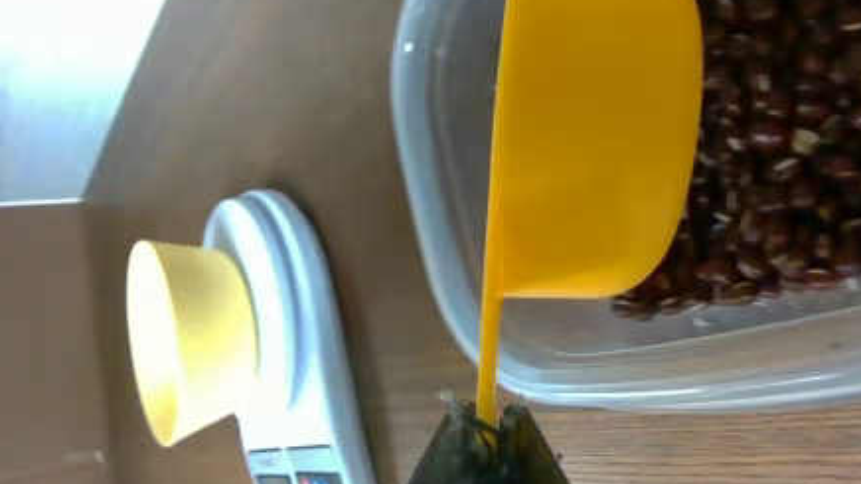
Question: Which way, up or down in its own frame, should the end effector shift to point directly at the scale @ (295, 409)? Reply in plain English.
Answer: You'd move down.

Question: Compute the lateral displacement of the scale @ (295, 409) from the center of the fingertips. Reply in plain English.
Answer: It comes to 12 centimetres left.

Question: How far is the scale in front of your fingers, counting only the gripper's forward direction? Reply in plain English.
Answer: 21 centimetres in the pointing direction.

